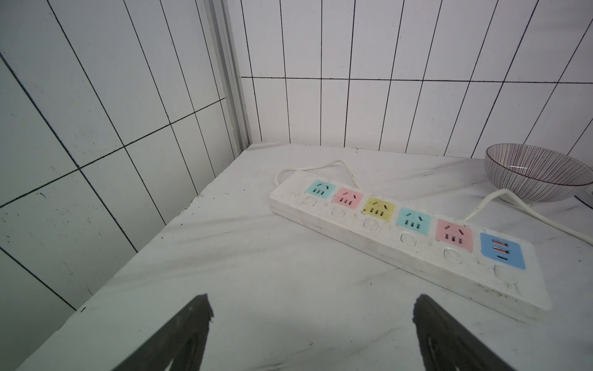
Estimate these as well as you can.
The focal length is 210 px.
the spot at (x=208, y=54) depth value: 41.1 centimetres
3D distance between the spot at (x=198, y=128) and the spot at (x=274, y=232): 27.6 centimetres
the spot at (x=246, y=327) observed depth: 18.6 centimetres
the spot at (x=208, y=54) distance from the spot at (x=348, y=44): 27.2 centimetres
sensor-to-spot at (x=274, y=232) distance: 27.3 centimetres
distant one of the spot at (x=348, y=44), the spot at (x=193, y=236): the spot at (x=348, y=44)
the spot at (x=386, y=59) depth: 37.6 centimetres
